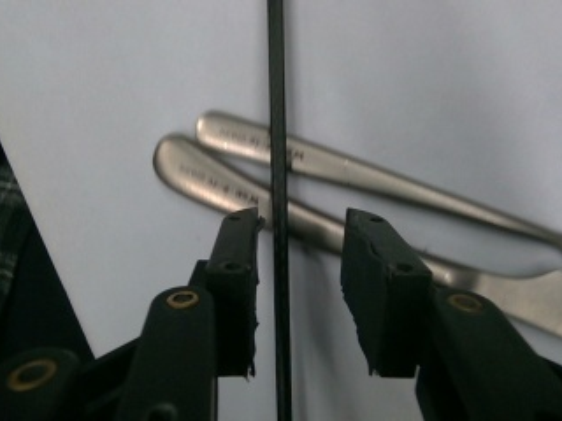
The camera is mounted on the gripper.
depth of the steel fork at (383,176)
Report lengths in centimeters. The camera is 12.8 centimeters from the steel fork at (383,176).
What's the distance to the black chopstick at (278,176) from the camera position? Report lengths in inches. Looks like 4.8 inches.
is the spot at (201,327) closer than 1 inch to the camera no
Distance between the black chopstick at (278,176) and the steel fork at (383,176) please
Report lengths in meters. I get 0.035 meters.
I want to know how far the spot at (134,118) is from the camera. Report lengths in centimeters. I'd say 13.0 centimeters.
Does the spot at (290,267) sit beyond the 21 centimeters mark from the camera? no
